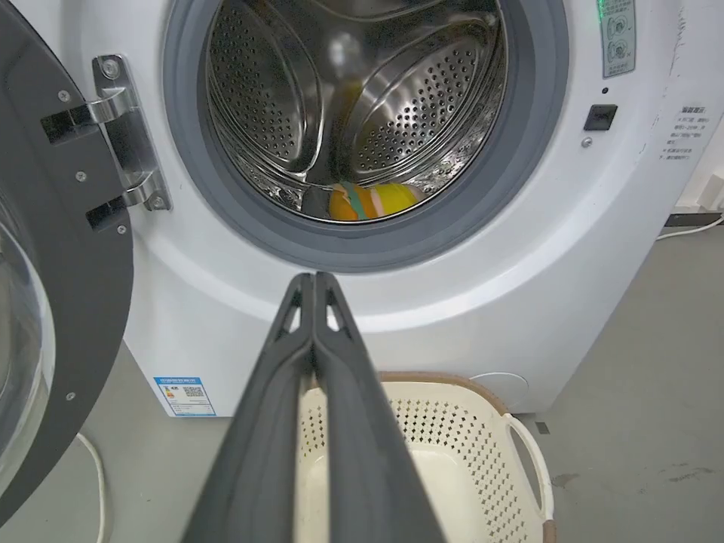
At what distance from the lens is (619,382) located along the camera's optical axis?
695 millimetres

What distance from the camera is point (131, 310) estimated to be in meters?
0.416

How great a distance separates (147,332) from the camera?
0.441 m

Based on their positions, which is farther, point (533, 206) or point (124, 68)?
point (533, 206)

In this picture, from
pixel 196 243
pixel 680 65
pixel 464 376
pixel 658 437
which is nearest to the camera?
pixel 680 65

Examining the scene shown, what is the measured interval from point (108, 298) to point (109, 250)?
0.146ft

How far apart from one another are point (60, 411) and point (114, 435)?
1.163ft

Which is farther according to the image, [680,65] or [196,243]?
[196,243]

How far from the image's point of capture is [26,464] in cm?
26.9

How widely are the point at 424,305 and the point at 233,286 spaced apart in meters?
0.231

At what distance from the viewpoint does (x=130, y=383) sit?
63.9 cm

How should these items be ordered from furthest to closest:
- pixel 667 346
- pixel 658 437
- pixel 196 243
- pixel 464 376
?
pixel 667 346 > pixel 658 437 > pixel 464 376 > pixel 196 243

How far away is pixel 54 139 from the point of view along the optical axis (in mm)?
237

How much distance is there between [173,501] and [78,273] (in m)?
0.413

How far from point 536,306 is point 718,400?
501 mm

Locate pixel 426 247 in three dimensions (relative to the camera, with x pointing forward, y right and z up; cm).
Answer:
(40.8, 6.6, 2.6)

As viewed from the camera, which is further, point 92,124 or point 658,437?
point 658,437

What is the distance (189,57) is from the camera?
0.272 m

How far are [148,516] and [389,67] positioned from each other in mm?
786

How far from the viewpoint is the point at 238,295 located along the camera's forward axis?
1.405 ft

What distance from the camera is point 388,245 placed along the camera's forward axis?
41.9 centimetres

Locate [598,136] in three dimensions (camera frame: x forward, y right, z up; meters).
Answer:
(0.343, 0.209, 0.120)

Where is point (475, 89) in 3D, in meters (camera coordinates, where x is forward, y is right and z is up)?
(0.641, 0.191, 0.313)
